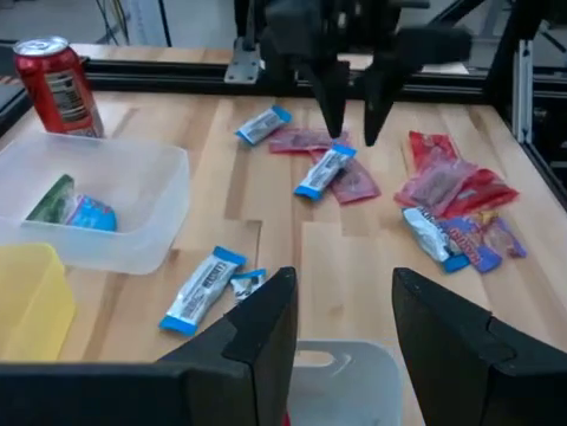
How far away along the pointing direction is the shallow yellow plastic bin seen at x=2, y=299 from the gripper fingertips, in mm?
189 mm

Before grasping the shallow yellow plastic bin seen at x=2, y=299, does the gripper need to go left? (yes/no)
Yes

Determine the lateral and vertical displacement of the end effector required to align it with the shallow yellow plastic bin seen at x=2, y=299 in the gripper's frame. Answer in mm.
Left: 281 mm, down: 126 mm

